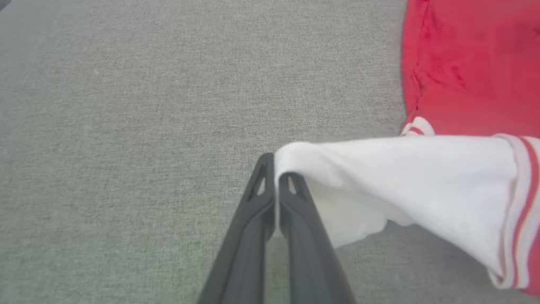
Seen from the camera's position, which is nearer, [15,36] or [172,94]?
[172,94]

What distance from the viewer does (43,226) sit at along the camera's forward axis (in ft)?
0.491

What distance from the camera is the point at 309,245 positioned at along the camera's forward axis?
0.066m

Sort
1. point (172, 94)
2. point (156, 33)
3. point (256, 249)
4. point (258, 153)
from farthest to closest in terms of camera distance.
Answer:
point (156, 33) > point (172, 94) > point (258, 153) > point (256, 249)

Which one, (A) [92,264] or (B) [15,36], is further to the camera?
(B) [15,36]

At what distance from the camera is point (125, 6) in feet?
0.849

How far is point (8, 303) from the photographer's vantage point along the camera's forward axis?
134mm

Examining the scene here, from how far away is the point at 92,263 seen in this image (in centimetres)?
14.0

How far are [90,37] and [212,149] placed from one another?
0.175 meters

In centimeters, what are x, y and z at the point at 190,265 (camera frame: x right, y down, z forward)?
(-4.0, 5.8, 13.7)

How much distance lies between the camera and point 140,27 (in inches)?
9.19

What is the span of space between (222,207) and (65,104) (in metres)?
0.145

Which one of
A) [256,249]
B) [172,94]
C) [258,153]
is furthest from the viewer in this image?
[172,94]

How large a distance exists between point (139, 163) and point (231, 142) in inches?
2.24

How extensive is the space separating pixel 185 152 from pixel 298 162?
9.4 cm

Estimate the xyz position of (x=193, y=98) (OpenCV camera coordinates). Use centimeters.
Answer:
(-5.4, -3.8, 18.5)

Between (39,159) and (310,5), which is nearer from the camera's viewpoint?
(39,159)

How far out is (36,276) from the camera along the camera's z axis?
0.139 metres

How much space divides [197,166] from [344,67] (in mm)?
127

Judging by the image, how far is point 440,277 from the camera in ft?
0.412

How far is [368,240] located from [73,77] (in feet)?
0.794

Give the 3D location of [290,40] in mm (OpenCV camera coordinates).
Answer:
(17, -92, 209)

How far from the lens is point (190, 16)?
0.779ft
